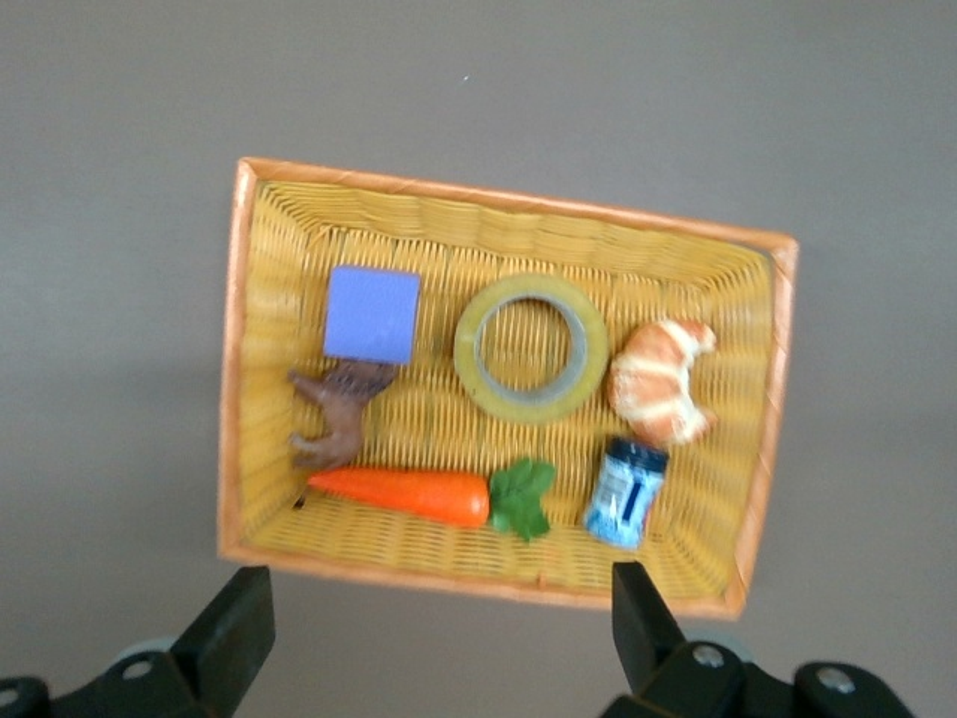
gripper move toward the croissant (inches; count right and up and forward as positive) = 5.8, 0.6, 10.5
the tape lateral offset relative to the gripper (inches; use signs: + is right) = 2.0
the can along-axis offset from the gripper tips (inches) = 10.4
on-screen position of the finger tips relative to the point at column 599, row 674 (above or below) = above
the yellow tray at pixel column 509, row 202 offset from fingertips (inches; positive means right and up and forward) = 1.2, 5.4, 9.2
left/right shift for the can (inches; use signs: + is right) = 4.7
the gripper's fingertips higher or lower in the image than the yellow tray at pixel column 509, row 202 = lower
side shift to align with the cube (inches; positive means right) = -2.4
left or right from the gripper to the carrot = left
